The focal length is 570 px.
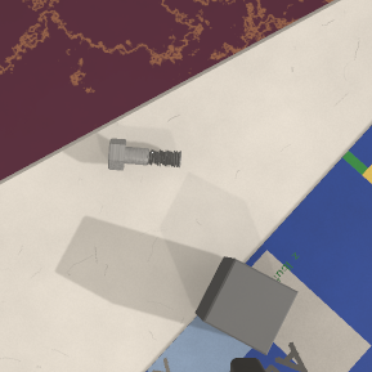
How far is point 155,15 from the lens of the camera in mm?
1191

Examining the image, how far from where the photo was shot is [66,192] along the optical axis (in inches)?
10.19

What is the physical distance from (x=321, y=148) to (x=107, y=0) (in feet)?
3.311

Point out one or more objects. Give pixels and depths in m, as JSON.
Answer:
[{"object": "bolt", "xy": [139, 156], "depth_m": 0.254}, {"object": "cube", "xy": [246, 304], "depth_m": 0.234}]

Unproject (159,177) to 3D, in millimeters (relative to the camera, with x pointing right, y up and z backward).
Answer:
(-13, 4, -264)

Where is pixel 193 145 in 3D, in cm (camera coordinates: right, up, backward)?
(0.3, 1.9, -26.7)

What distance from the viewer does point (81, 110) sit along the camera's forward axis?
3.795ft

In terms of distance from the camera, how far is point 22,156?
1135mm

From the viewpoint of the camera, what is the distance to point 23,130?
1.140 metres

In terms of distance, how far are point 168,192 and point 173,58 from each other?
96.1cm

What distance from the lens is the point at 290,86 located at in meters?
0.274

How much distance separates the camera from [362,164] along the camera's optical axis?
0.274 meters

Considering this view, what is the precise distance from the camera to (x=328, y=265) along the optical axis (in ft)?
0.878
